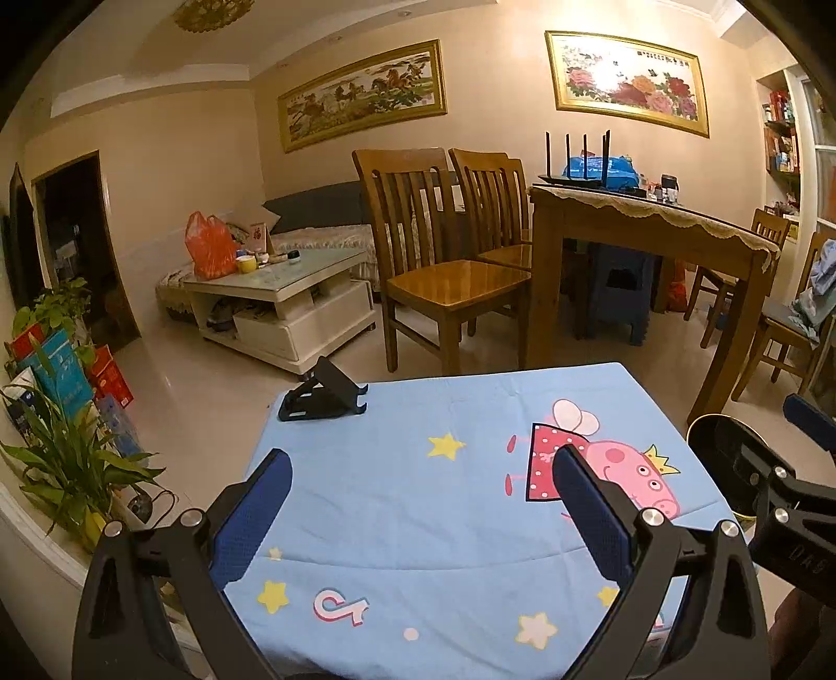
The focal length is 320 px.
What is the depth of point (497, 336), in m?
1.558
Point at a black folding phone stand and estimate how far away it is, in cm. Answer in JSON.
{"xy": [322, 395], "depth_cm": 50.8}
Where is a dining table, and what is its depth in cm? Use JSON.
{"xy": [653, 230], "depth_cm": 65.4}
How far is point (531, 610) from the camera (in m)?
0.216
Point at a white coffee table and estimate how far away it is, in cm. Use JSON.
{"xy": [282, 293], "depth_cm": 118.3}
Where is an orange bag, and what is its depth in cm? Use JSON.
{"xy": [209, 246], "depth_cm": 147.0}
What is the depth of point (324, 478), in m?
0.374
